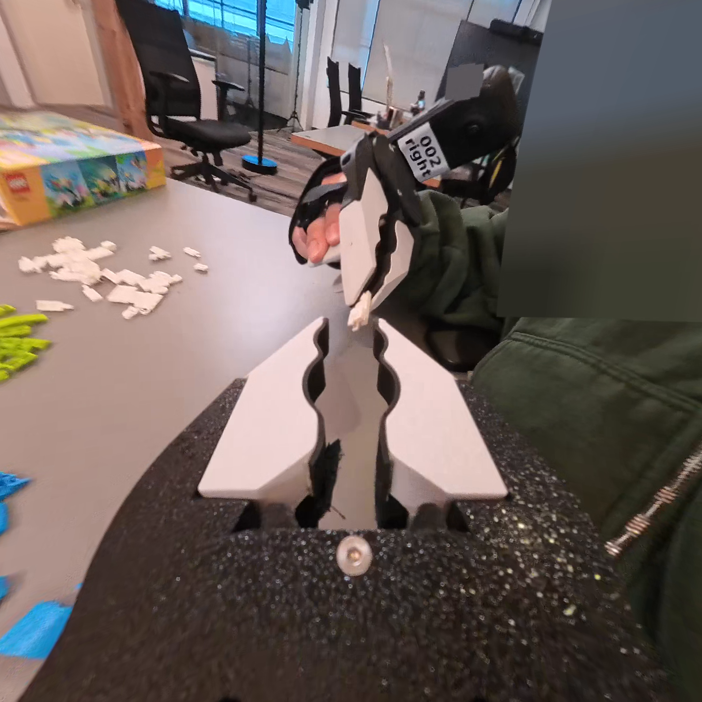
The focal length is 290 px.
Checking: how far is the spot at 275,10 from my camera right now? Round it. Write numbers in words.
four hundred sixty-one centimetres
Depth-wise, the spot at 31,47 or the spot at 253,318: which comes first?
the spot at 253,318
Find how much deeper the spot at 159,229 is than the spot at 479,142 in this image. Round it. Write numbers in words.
twenty-one centimetres
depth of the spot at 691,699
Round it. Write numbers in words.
twelve centimetres
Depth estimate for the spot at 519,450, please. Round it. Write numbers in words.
seven centimetres
